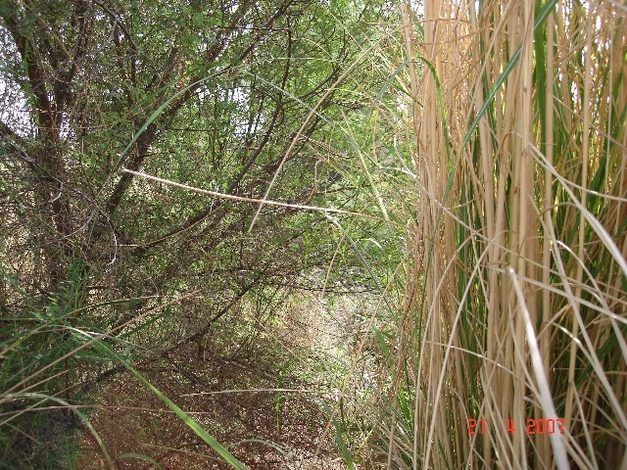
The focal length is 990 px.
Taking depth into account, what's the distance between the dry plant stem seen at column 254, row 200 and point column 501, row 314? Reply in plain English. Best guess: 0.69 m.
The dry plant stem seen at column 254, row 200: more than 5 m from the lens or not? no
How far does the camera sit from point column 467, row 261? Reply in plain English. Around 2.68 m.
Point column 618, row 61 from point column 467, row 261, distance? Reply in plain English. Roughly 0.66 m in a straight line.
